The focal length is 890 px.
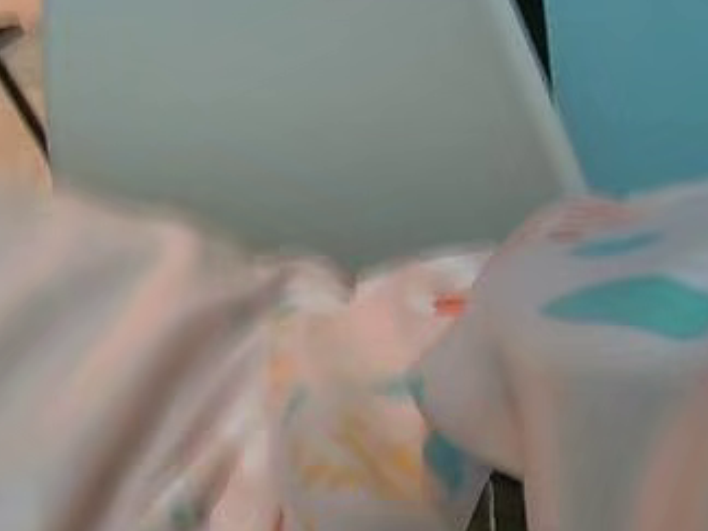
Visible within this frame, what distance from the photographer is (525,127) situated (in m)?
0.441

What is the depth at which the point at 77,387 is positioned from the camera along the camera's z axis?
0.966ft

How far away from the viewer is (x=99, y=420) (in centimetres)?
28.3

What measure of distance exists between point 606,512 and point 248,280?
0.306 metres

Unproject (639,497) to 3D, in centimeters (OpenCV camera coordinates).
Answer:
(2.2, 1.8, 6.7)

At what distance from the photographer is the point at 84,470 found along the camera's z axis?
0.268 m

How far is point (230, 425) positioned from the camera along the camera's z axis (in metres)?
0.287

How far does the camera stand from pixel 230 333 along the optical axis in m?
0.331

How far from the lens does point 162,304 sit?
34.0cm

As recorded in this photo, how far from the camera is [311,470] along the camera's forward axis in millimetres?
136

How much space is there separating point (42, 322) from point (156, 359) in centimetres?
4.0

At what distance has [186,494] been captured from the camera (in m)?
0.264

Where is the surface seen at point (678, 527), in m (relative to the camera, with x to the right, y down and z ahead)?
(0.025, 0.020, 0.065)

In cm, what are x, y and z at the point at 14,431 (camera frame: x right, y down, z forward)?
(-9.9, 4.9, 27.5)

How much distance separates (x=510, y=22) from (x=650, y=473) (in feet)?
1.276
